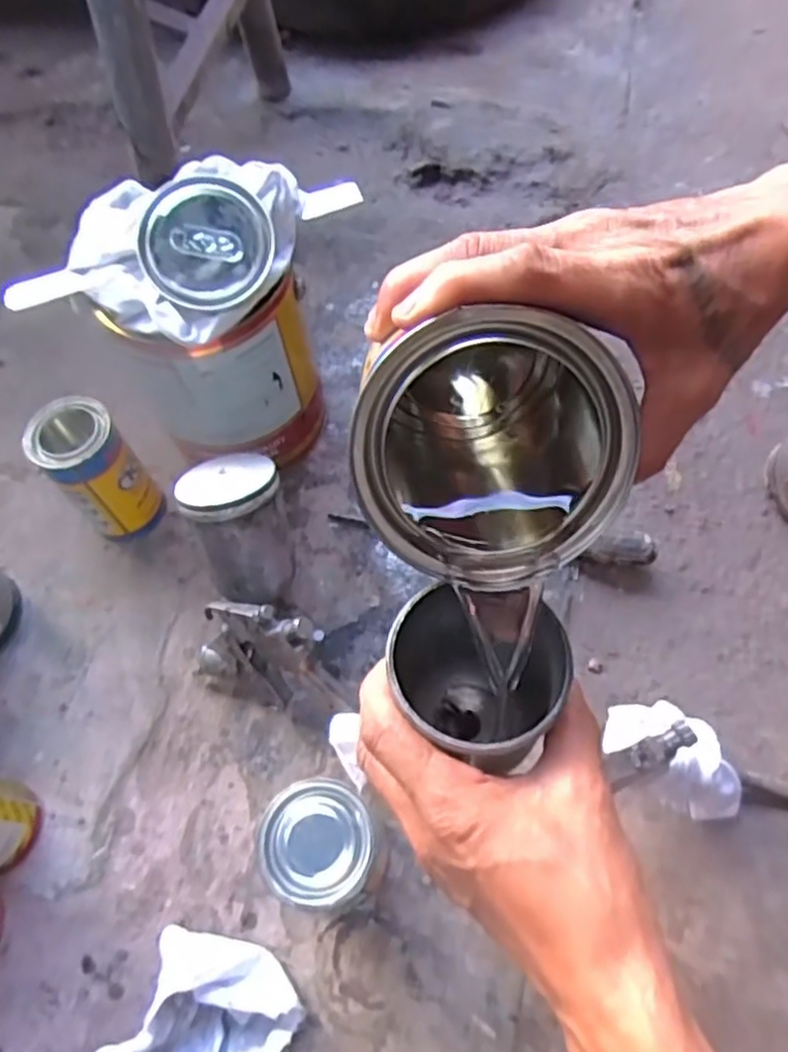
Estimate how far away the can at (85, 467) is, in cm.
65.1
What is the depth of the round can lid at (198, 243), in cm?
51.9
